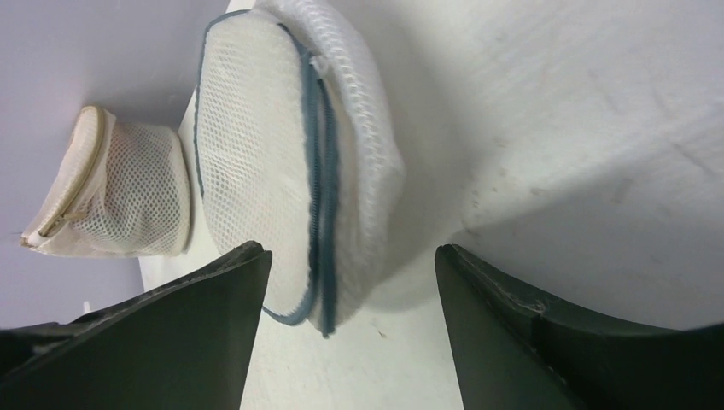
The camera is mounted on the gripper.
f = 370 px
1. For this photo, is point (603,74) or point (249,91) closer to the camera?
point (603,74)
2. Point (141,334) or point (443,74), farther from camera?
point (443,74)
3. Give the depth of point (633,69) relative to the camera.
99 millimeters
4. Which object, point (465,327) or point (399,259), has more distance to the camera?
point (399,259)
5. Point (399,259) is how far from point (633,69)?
112 millimeters
